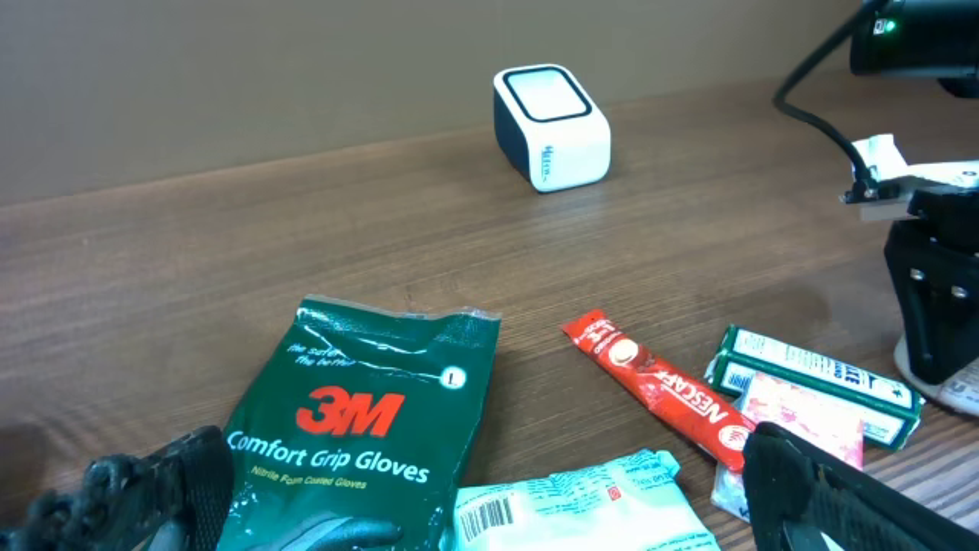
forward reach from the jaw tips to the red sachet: 5.4 in
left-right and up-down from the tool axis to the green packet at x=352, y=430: Left: 2.8 in, down: 4.3 in
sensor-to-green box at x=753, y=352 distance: 11.0 in
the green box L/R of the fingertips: Right
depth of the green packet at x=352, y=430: 10.0 in
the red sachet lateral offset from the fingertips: Right: 3.9 in
